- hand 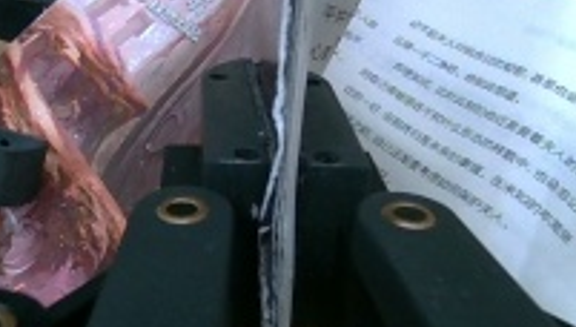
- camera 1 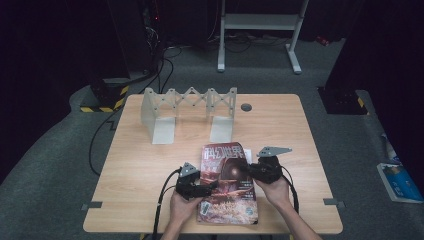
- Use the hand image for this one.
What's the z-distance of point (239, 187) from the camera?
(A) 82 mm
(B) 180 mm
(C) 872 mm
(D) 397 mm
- (A) 82 mm
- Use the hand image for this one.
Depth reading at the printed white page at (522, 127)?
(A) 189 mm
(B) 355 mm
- (A) 189 mm
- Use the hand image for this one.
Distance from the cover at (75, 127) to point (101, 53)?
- 24 mm
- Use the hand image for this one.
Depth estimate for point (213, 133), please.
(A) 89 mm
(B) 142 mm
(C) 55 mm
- (A) 89 mm
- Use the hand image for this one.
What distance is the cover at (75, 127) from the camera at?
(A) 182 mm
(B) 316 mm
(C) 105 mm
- (A) 182 mm
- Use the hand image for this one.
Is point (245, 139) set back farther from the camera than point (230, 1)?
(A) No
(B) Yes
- (A) No
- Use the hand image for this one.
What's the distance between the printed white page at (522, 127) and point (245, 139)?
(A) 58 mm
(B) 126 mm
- (B) 126 mm
